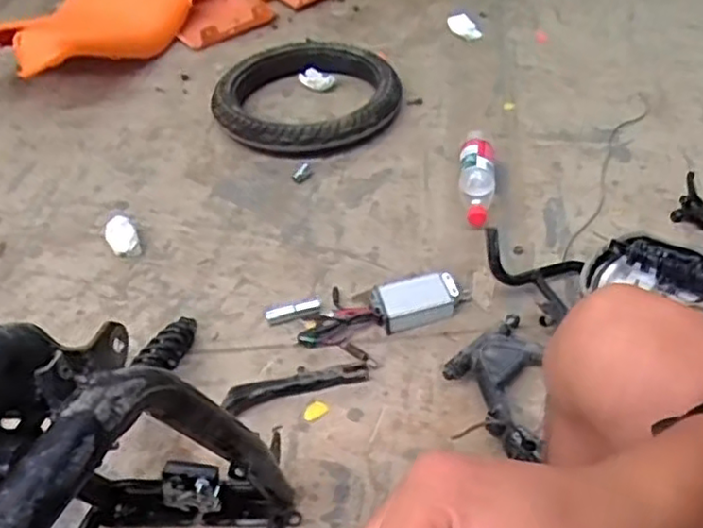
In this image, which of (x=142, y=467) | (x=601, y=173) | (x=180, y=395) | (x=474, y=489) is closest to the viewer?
(x=474, y=489)

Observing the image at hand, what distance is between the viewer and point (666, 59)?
131.4cm

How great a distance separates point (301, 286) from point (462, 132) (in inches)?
17.93

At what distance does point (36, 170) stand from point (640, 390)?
1209mm

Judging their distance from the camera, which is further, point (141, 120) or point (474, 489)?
point (141, 120)

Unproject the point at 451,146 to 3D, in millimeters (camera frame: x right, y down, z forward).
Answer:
(193, -224, 1249)

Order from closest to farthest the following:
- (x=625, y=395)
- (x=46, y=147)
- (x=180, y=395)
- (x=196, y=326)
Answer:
(x=625, y=395)
(x=180, y=395)
(x=196, y=326)
(x=46, y=147)

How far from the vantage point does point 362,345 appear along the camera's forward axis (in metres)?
0.978

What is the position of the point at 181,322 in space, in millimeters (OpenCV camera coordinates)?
(-229, 82, 990)

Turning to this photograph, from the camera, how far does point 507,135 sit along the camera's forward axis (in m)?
1.253

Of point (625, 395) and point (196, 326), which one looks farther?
point (196, 326)

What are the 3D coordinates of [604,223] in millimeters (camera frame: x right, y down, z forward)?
(442, -72, 1098)

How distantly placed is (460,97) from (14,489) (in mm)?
1163

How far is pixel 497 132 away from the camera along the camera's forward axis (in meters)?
1.253

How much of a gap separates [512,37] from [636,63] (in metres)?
0.277

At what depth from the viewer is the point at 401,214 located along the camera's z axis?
114.7 centimetres

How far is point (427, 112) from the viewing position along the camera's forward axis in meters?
1.319

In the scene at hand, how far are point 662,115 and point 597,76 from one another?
0.175 m

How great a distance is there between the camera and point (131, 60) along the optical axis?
1465mm

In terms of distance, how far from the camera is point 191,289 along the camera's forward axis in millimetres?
1083

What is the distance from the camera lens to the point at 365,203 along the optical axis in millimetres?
1189

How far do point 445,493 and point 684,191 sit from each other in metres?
1.096

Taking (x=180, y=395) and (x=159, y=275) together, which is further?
(x=159, y=275)
